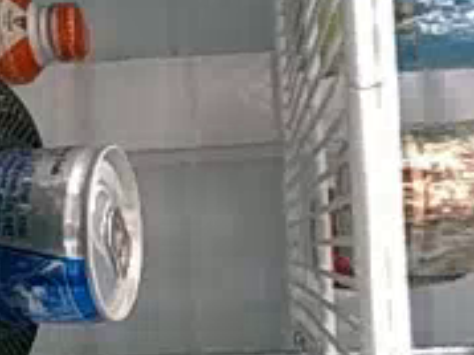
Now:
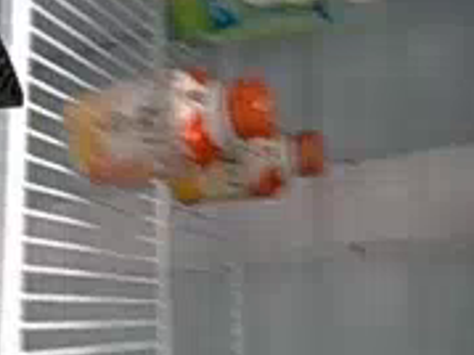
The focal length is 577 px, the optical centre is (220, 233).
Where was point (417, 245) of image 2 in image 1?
[186, 154]
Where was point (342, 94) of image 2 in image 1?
out of view
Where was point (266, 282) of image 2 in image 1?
hidden
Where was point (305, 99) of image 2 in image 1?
out of view
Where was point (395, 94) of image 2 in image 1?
out of view
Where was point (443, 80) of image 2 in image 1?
out of view
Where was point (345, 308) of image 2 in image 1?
hidden
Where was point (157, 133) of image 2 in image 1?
out of view
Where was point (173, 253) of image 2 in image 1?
out of view
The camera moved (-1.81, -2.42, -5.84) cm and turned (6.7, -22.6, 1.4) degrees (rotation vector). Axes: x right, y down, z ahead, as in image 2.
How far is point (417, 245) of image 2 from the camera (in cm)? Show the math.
In image 1: (186, 154)
Lens distortion: small
Corrected for the turn = (186, 154) rotated by (-6.7, 22.6, -1.4) degrees = (419, 218)
Disparity in y = 218 - 245 = -27 px
Pixels from centre = 218 - 233 = -15 px
Depth = (focal length * move down - pixels from centre * move ahead) / disparity = (577 * (-2.42) - (-15) * (-5.84)) / (-27) = (-1396.34 - 87.6) / (-27) = -1483.94 / (-27) = 55.0 cm
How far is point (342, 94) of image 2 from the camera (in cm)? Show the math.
In image 1: out of view, so can't triangulate
Estimated depth: about 62.0 cm
